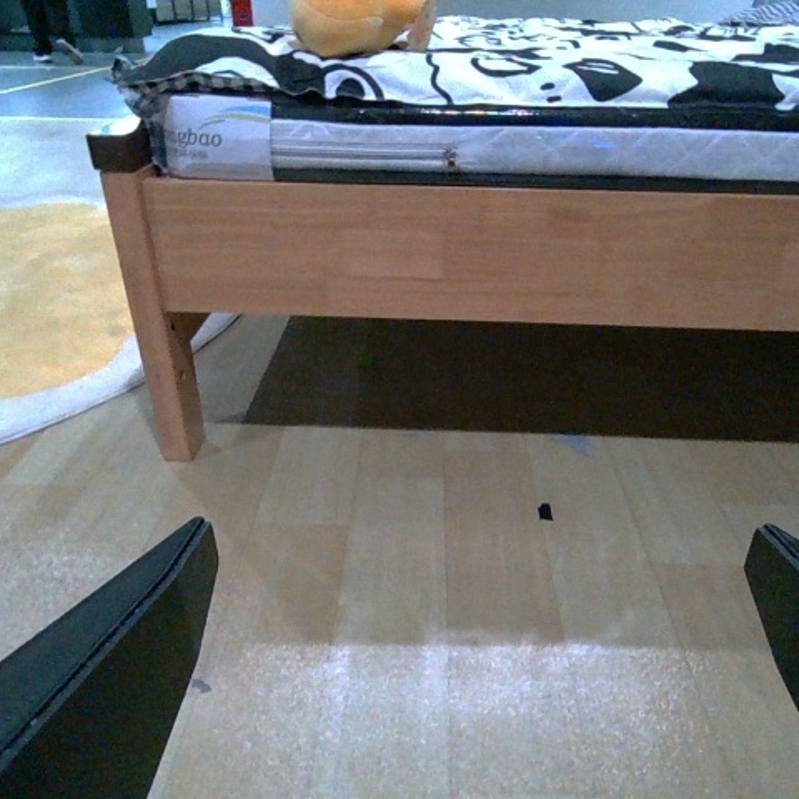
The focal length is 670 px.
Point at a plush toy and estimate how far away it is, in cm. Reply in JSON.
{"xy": [332, 29], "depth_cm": 73.9}
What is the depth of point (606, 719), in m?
0.624
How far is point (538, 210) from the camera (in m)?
0.751
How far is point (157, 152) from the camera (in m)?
0.746
